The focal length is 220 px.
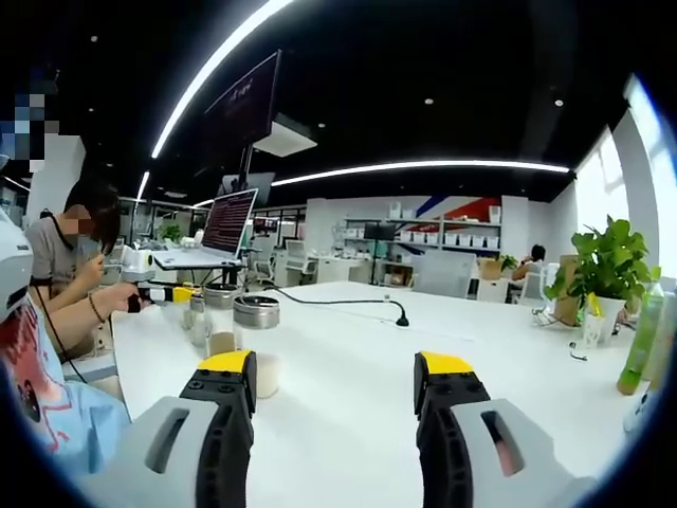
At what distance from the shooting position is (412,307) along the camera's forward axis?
0.770 meters

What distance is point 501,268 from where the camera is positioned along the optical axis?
228.2cm

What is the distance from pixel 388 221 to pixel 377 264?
3.676ft

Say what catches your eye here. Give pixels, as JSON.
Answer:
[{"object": "seated person", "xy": [74, 254]}]

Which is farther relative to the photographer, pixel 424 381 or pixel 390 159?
pixel 390 159

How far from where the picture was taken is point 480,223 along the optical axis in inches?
162.91

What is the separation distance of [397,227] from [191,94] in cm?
505.4

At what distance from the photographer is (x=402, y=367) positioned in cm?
32.7

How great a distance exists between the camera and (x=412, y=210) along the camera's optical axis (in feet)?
17.339

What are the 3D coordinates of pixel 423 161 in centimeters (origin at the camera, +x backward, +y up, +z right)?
(-320.7, 149.1, 141.4)

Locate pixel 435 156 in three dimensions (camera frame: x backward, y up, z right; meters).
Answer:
(-3.475, 1.757, 1.785)

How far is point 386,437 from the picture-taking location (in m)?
0.166

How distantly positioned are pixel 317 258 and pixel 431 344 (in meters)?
3.490

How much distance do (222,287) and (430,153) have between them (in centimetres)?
407.5

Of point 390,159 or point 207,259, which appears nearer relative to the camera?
point 207,259

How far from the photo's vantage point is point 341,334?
471 millimetres

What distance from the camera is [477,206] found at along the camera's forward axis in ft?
14.221

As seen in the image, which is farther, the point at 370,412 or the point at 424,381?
the point at 370,412
